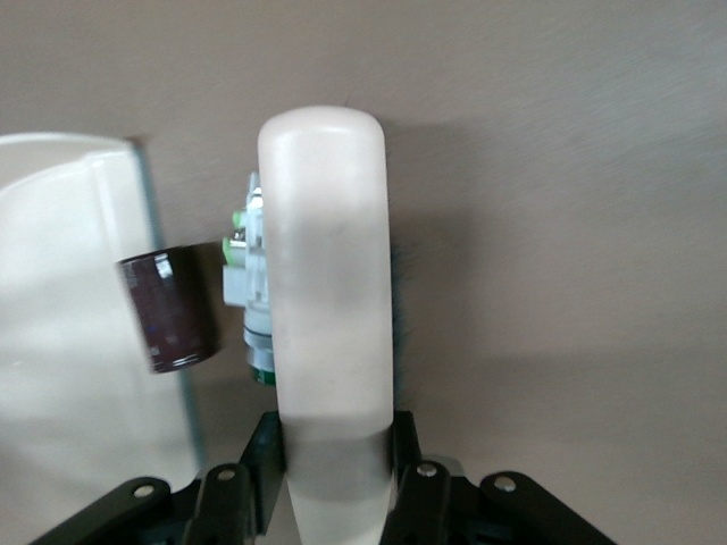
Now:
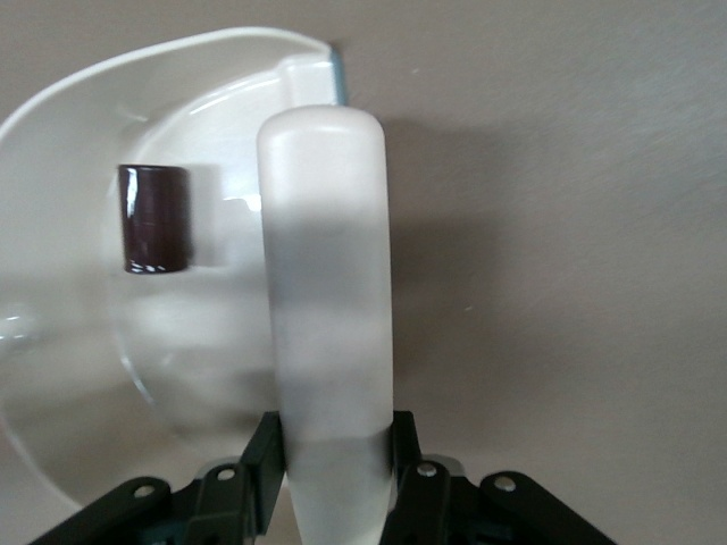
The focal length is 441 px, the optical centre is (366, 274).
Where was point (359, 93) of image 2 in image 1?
[165, 181]
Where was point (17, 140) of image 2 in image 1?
out of view
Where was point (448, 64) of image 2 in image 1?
[242, 155]
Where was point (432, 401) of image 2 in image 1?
hidden
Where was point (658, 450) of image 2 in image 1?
hidden
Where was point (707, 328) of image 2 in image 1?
[477, 398]
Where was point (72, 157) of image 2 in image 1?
out of view
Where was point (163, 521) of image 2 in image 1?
on the gripper
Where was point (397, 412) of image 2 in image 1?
on the gripper
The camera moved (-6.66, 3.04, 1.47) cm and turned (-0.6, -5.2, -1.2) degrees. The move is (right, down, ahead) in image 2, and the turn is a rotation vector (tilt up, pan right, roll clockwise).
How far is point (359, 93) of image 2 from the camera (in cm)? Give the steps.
In image 1: (165, 181)
Lens distortion: small
Corrected for the turn = (165, 181) rotated by (0.6, 5.2, 1.2) degrees = (213, 176)
Parallax in x = 213 - 359 = -146 px
Pixels from centre = 213 - 366 = -153 px
Depth = (focal length * move right - pixels from centre * move ahead) / parallax = (441 * (-6.66) - (-153) * 1.47) / (-146) = (-2937.06 - (-224.91)) / (-146) = -2712.15 / (-146) = 18.6 cm
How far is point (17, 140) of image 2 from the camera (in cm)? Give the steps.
In image 1: out of view, so can't triangulate
Depth: about 18.9 cm
